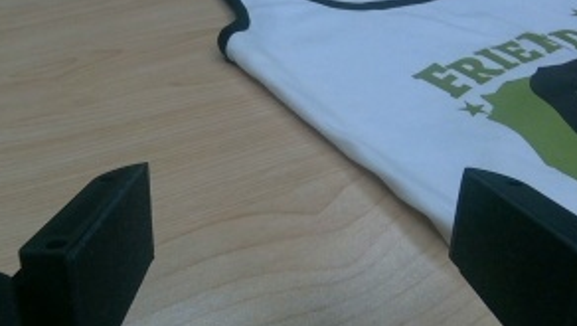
What distance separates pixel column 46, row 28 from the camera? Use metres.
0.268 meters

Point to the shirt.
column 435, row 46

what depth is pixel column 392, row 202 at
Use metres.
0.170 meters

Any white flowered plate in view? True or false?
false

